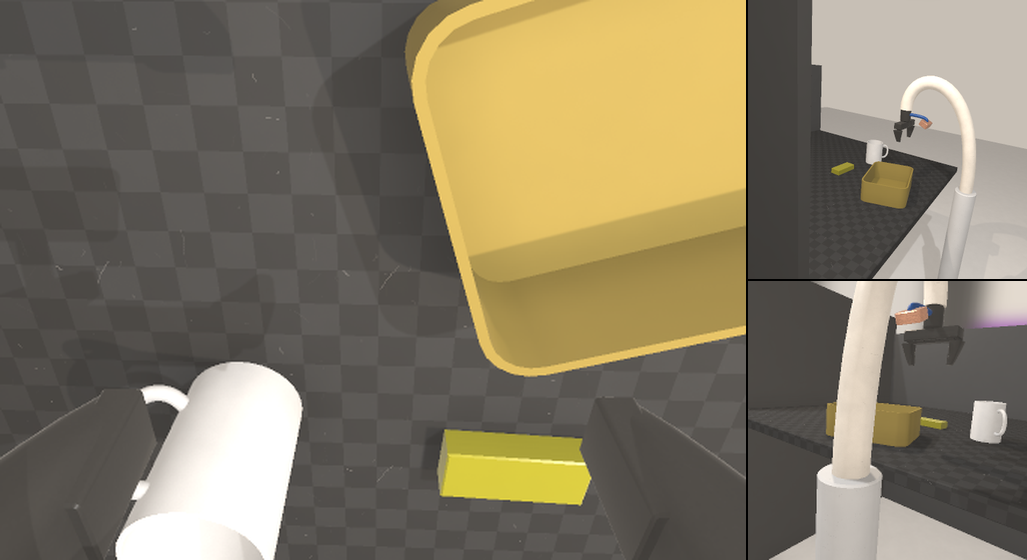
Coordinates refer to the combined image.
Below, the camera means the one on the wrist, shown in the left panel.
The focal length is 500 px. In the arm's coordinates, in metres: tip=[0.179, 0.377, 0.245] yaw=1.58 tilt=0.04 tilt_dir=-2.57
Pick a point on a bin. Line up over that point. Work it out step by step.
Bin: pixel (650, 133)
Going straight down, the gripper lands at: (379, 144)
Error right in the image: about 0.146 m
Error up in the image: about 0.010 m
Image right, in the arm's axes = (cos(yaw), sin(yaw)) = (cos(1.58), sin(1.58)) = (-0.009, 1.000)
Image up, in the arm's axes = (-sin(yaw), cos(yaw)) = (-1.000, -0.009)
Move = error right * image right + error up * image up = 0.146 * (-0.009, 1.000) + 0.010 * (-1.000, -0.009) = (-0.011, 0.146) m
Target = tip + move = (0.179, 0.377) + (-0.011, 0.146) = (0.168, 0.523) m
Length of the move = sqrt((-0.011)^2 + 0.146^2) = 0.146 m
Lined up already (within 0.02 m)? 0.146 >= 0.02, so no
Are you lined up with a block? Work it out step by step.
Block: pixel (512, 468)
Going straight down, the gripper lands at: (379, 144)
Error right in the image: about 0.100 m
Error up in the image: about -0.232 m
Image right, in the arm's axes = (cos(yaw), sin(yaw)) = (cos(1.58), sin(1.58)) = (-0.009, 1.000)
Image up, in the arm's axes = (-sin(yaw), cos(yaw)) = (-1.000, -0.009)
Move = error right * image right + error up * image up = 0.100 * (-0.009, 1.000) + (-0.232) * (-1.000, -0.009) = (0.231, 0.102) m
Target = tip + move = (0.179, 0.377) + (0.231, 0.102) = (0.410, 0.479) m
Length of the move = sqrt(0.231^2 + 0.102^2) = 0.253 m
Lined up (within 0.02 m)? 0.253 >= 0.02, so no
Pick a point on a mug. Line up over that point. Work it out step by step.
Mug: pixel (215, 478)
Going straight down, the gripper lands at: (379, 144)
Error right in the image: about -0.087 m
Error up in the image: about -0.163 m
Image right, in the arm's axes = (cos(yaw), sin(yaw)) = (cos(1.58), sin(1.58)) = (-0.009, 1.000)
Image up, in the arm's axes = (-sin(yaw), cos(yaw)) = (-1.000, -0.009)
Move = error right * image right + error up * image up = -0.087 * (-0.009, 1.000) + (-0.163) * (-1.000, -0.009) = (0.164, -0.086) m
Target = tip + move = (0.179, 0.377) + (0.164, -0.086) = (0.343, 0.291) m
Length of the move = sqrt(0.164^2 + (-0.086)^2) = 0.185 m
Lined up already (within 0.02 m)? 0.185 >= 0.02, so no
